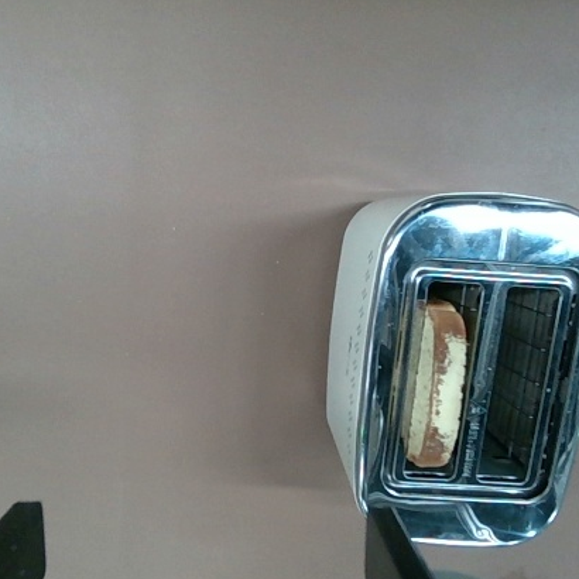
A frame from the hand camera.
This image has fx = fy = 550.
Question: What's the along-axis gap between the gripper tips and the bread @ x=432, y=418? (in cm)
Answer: Around 15.7 cm to go.

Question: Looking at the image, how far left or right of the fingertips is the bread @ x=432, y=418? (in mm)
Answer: That's 122 mm to the right.

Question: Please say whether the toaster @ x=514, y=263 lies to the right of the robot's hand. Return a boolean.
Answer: True

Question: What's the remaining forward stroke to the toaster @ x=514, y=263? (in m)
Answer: 0.193 m ahead.

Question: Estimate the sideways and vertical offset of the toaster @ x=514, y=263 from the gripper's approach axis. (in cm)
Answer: The gripper should go 18.4 cm to the right and 7.3 cm up.

